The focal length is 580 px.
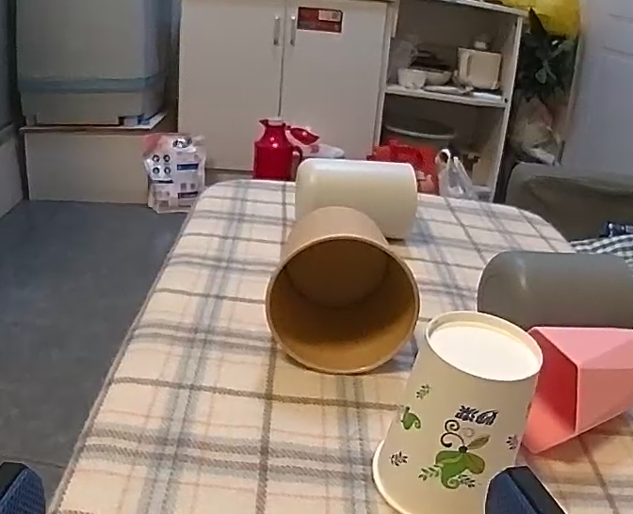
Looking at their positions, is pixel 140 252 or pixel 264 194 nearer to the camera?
pixel 264 194

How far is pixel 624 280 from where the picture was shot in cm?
36.1

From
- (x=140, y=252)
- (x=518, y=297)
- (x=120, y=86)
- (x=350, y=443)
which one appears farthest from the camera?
(x=120, y=86)

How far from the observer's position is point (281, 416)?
0.301m

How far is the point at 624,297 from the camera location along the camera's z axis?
1.168 ft

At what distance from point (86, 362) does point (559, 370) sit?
105.0cm

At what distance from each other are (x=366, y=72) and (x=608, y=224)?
107.4cm

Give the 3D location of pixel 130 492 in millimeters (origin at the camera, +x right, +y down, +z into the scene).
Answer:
(-84, 107, 238)

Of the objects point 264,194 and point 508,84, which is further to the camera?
point 508,84

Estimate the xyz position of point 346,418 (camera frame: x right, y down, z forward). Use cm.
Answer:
(1.7, 8.7, 30.6)

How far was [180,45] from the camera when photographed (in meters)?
1.874

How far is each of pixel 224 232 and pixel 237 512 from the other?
0.314m

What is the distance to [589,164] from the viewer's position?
2.003m

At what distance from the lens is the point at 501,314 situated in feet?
1.197

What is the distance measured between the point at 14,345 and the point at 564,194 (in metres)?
1.229

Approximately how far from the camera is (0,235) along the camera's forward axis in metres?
1.664

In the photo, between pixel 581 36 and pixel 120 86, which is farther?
pixel 581 36

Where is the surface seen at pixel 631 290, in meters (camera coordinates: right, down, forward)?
(0.219, 0.018, 0.359)

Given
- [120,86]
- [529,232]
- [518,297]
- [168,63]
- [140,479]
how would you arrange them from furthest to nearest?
[168,63]
[120,86]
[529,232]
[518,297]
[140,479]

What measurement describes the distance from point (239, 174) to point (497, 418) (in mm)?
1906

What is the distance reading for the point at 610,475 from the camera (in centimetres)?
27.7

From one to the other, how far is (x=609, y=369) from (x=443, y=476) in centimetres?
11.8

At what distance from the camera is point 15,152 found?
185.5 centimetres
